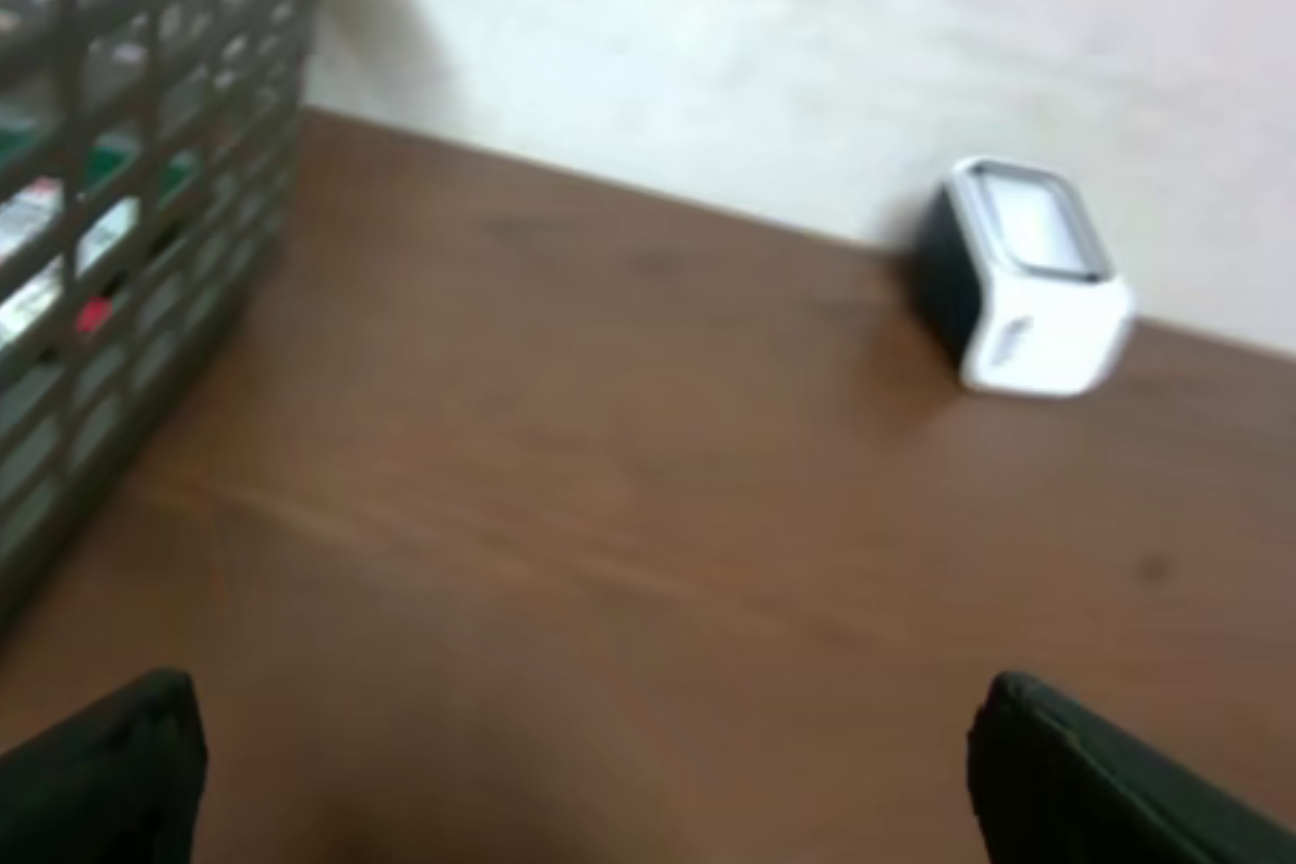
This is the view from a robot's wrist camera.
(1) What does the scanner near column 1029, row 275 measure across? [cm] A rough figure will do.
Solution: approximately 11 cm
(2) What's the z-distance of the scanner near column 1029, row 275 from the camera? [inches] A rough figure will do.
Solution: approximately 19 in
